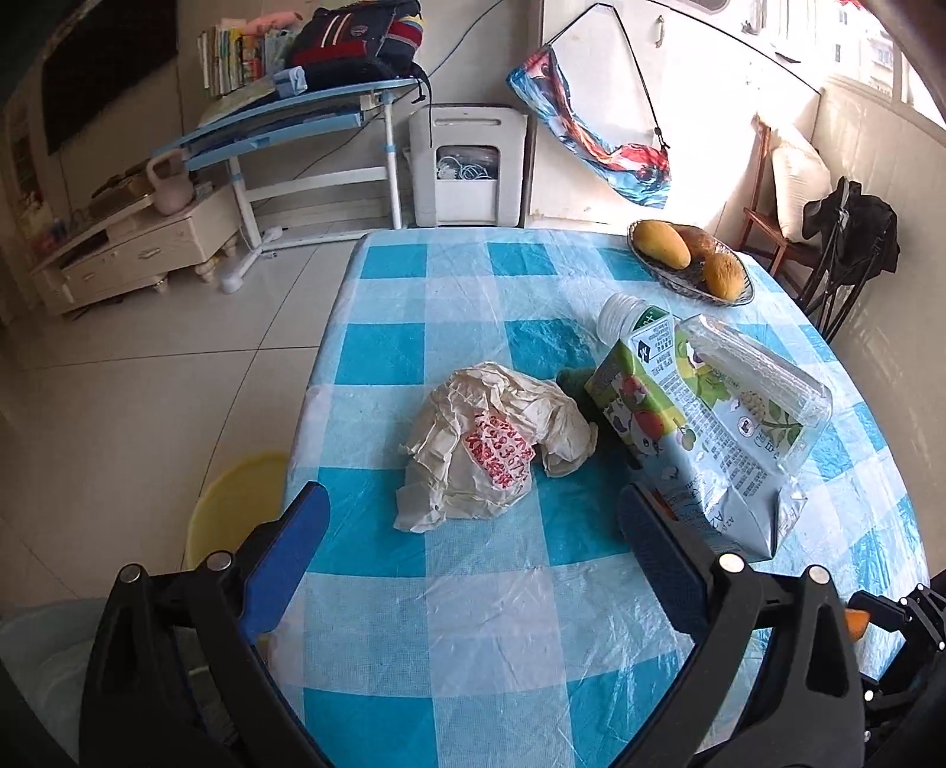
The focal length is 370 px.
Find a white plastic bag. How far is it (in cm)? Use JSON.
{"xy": [478, 428], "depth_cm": 15.9}
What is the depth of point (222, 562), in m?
0.062
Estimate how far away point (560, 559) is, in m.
0.150
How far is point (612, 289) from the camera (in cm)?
28.8
